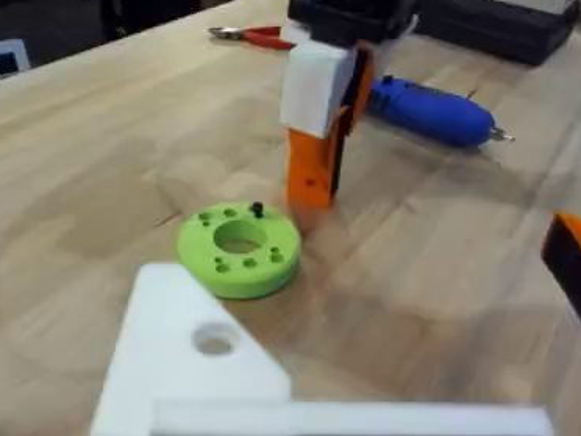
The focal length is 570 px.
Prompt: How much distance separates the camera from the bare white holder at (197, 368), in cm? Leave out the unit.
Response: 12.8

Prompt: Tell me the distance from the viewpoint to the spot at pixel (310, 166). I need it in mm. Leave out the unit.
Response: 453

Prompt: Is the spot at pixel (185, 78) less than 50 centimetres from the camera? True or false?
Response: false

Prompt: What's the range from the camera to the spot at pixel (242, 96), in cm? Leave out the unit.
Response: 63.4

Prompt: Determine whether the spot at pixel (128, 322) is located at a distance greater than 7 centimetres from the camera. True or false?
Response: true

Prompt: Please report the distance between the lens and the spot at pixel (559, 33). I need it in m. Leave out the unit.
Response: 0.774

